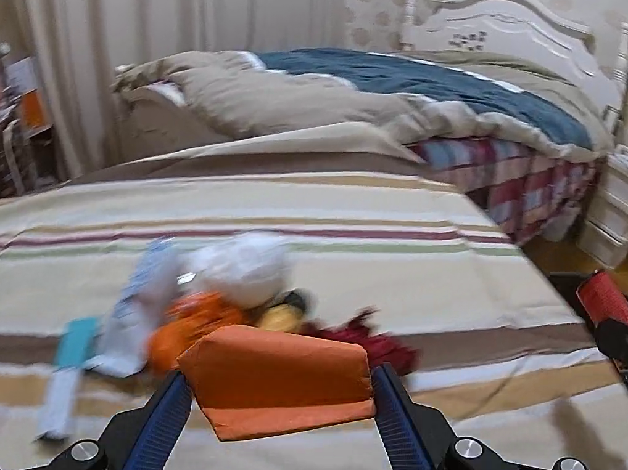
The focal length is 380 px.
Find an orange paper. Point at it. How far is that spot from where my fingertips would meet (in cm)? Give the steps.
Where the fingertips would meet: pixel (275, 379), depth ≈ 13.1 cm
Orange paper: pixel (258, 383), depth ≈ 11.1 cm
Ahead = object depth − fingertip depth = 11.1 − 13.1 = -2.0 cm
Right of the fingertips ≈ -0.5 cm
Down from the fingertips ≈ -0.4 cm
Distance = √(ahead² + right² + down²) = √((-2.0)² + (-0.5)² + (-0.4)²) = 2.1 cm
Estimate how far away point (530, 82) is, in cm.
134.2
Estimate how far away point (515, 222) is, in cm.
93.5
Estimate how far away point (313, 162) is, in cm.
42.4
